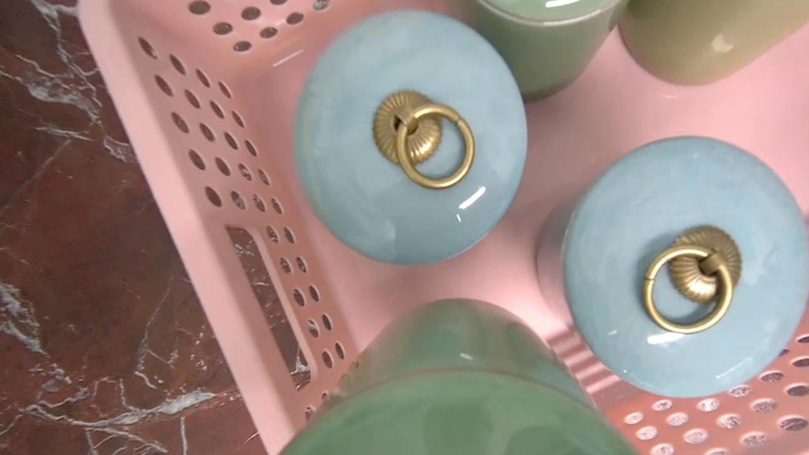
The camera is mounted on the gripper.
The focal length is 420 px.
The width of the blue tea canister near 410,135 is 3.1 in.
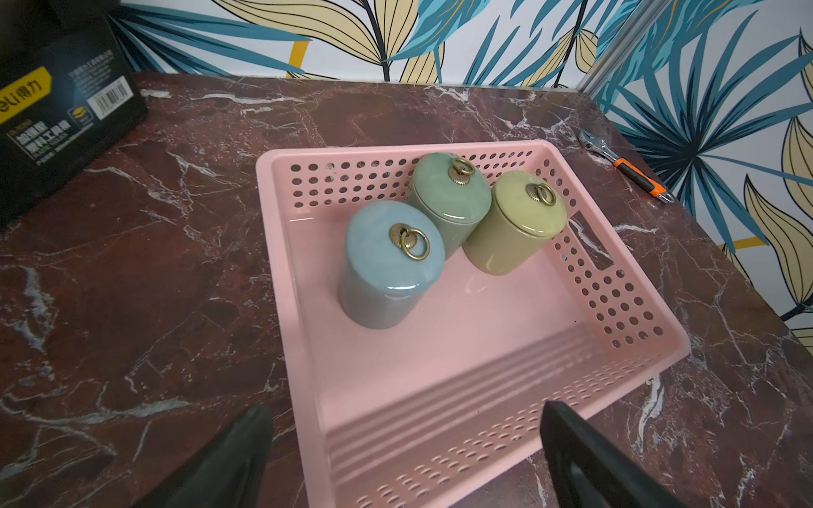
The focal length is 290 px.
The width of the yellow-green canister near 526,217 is 2.6 in.
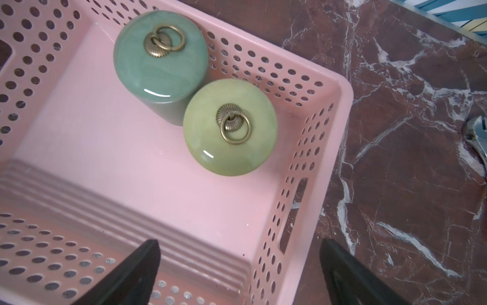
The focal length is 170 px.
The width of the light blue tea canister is 3.1 in.
